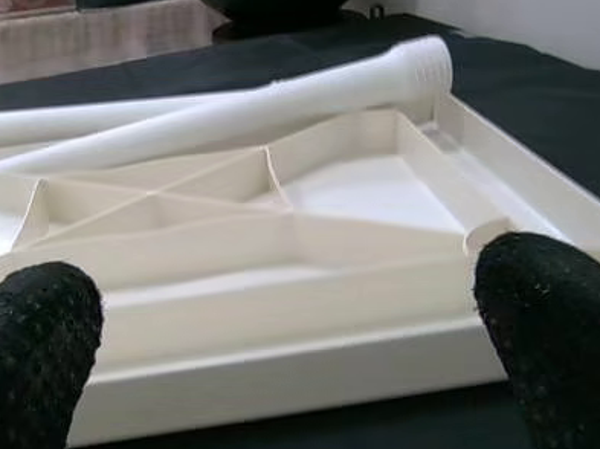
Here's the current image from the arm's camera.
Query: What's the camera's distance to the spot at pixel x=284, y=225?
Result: 34 cm
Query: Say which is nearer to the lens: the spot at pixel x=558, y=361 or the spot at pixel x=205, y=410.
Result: the spot at pixel x=558, y=361
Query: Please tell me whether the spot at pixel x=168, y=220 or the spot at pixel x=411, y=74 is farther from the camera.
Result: the spot at pixel x=411, y=74
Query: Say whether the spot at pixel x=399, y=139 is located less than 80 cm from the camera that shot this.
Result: yes
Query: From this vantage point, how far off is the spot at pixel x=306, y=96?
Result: 45 cm
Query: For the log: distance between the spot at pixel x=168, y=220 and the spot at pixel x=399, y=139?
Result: 18 cm
